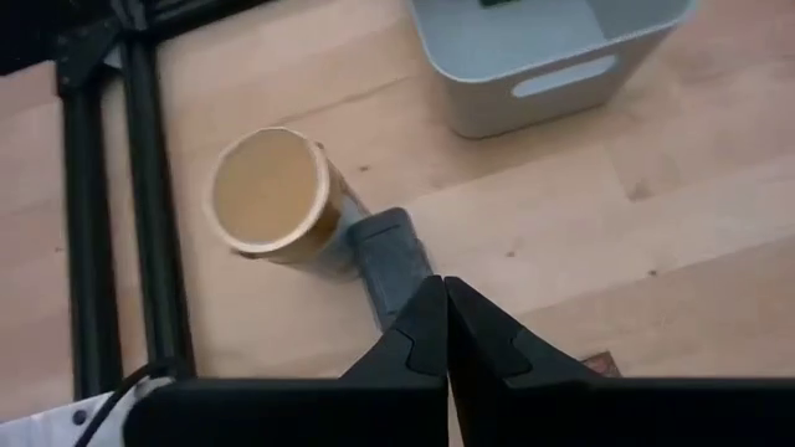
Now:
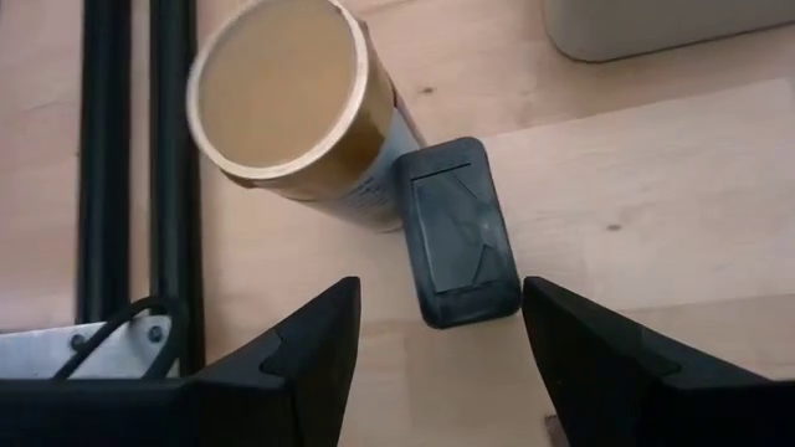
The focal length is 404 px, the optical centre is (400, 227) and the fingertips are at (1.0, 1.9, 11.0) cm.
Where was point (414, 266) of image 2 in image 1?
[373, 299]
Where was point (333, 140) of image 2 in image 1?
[310, 223]
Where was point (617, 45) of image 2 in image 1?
[491, 129]
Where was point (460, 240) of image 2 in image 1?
[399, 276]
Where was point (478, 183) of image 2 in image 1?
[406, 238]
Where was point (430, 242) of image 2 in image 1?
[381, 280]
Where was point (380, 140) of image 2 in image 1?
[338, 217]
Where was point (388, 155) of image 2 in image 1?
[343, 226]
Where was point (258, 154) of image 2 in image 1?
[259, 236]
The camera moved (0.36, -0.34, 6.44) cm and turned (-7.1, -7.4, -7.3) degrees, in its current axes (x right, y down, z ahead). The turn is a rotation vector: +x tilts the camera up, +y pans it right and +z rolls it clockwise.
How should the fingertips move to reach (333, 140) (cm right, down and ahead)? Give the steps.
Match in image 1: (310, 223)
Lens distortion: small
Corrected for the turn = (310, 223) rotated by (7.1, 7.4, 7.3) degrees = (367, 165)
Parallax in x = 367 - 333 = 34 px
Pixels from centre = 367 - 400 = -33 px
Depth = (focal length * move right - pixels from centre * move ahead) / parallax = (404 * 0.36 - (-33) * 6.44) / 34 = (145.44 - (-212.52)) / 34 = 357.96 / 34 = 10.5 cm
Right of the camera = (x - centre x) * depth / focal length = (333 - 400) * 10.5 / 404 = -1.7 cm
Down from the camera = (y - centre y) * depth / focal length = (140 - 227) * 10.5 / 404 = -2.3 cm
From the fingertips = (right, down, depth) - fingertips = (-1.7, -2.3, 10.5) - (1.0, 1.9, 11.0) = (-2.7, -4.2, -0.5) cm
Between the fingers? no
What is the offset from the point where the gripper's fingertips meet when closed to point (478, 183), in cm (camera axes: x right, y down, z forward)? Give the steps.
Match in image 1: (406, 238)
Lens distortion: small
Corrected for the turn = (406, 238) rotated by (7.1, 7.4, 7.3) degrees = (460, 192)
Parallax in x = 460 - 478 = -18 px
Pixels from centre = 460 - 400 = 60 px
Depth = (focal length * move right - pixels from centre * move ahead) / parallax = (404 * 0.36 - 60 * 6.44) / (-18) = (145.44 - 386.4) / (-18) = -240.96 / (-18) = 13.4 cm
Right of the camera = (x - centre x) * depth / focal length = (478 - 400) * 13.4 / 404 = 2.6 cm
Down from the camera = (y - centre y) * depth / focal length = (183 - 227) * 13.4 / 404 = -1.5 cm
From the fingertips = (right, down, depth) - fingertips = (2.6, -1.5, 13.4) - (1.0, 1.9, 11.0) = (1.6, -3.4, 2.4) cm
Between the fingers? no
